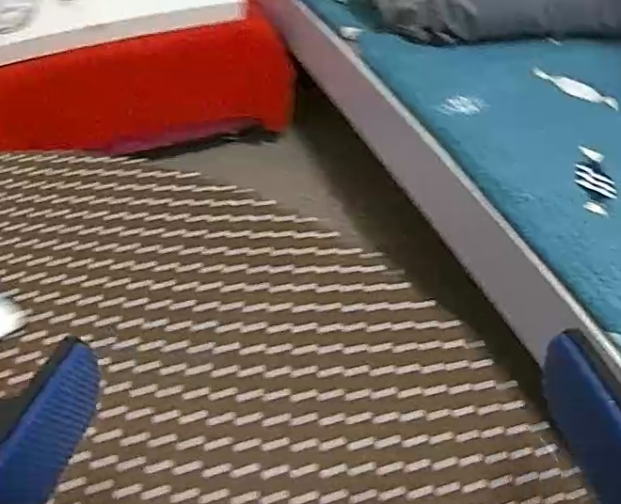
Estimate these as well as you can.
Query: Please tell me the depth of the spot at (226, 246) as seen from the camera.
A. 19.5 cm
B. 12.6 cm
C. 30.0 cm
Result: C
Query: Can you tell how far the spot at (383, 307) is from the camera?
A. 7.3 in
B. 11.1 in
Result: B
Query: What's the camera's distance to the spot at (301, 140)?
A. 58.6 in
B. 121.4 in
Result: A
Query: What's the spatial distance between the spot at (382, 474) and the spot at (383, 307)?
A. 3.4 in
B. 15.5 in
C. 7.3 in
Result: A
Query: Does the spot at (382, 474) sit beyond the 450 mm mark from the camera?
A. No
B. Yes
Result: A
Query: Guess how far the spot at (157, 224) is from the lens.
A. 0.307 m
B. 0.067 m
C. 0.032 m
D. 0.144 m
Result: A
